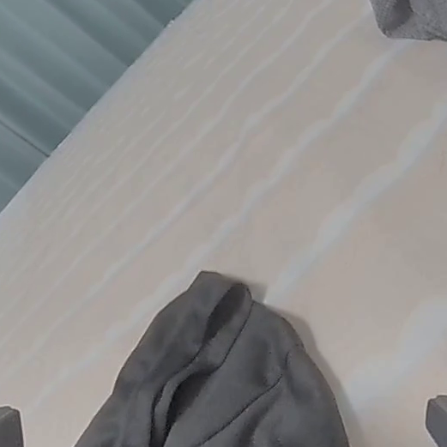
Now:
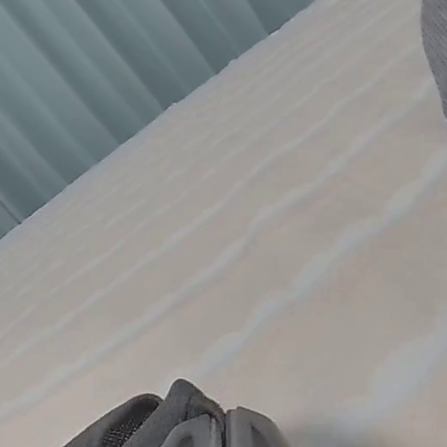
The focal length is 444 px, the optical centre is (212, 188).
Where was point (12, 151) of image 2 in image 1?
[29, 91]
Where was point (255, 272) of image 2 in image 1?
[245, 169]
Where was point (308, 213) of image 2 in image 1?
[282, 118]
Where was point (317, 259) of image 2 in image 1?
[287, 154]
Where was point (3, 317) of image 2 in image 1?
[56, 240]
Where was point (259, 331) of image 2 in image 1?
[249, 211]
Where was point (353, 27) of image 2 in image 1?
out of view
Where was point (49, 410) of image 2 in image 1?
[109, 296]
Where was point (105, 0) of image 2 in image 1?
out of view
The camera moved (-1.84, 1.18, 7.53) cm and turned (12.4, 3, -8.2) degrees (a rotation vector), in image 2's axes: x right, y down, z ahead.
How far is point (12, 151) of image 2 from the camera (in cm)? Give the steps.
Same point in image 1: (29, 91)
Lens distortion: too large to triangulate
Depth by eye ≈ 131.6 cm
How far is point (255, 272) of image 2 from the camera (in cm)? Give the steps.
Same point in image 1: (245, 169)
Lens distortion: small
With the camera's turn undone = (245, 169) rotated by (-12.4, -3, 8.2) degrees = (217, 269)
Shift in x = 217 - 255 = -38 px
Pixels from centre = 217 - 212 = 5 px
Depth = (focal length * move right - pixels from centre * move ahead) / shift = (444 * (-1.84) - 5 * 7.53) / (-38) = (-816.96 - 37.65) / (-38) = -854.61 / (-38) = 22.5 cm
